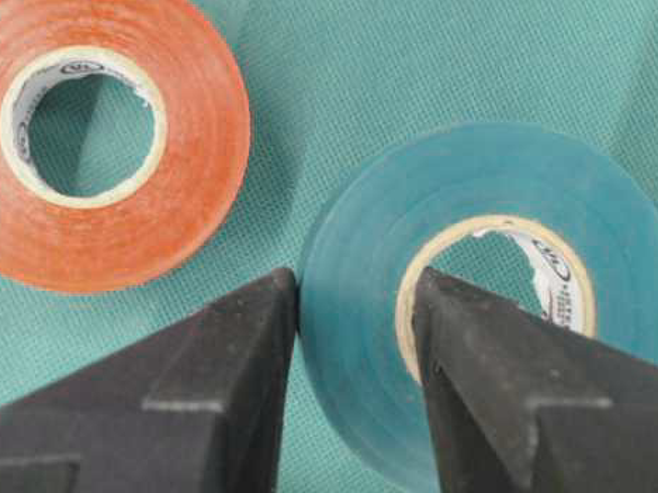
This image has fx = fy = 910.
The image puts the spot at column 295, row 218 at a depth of 229 mm.
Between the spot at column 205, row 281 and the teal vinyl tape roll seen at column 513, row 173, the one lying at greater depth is the spot at column 205, row 281.
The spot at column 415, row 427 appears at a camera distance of 164 mm.
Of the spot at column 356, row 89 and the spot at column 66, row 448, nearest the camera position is the spot at column 66, row 448.
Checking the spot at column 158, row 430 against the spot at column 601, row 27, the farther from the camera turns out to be the spot at column 601, row 27.
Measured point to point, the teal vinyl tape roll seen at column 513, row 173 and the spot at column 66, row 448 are 109 mm apart.
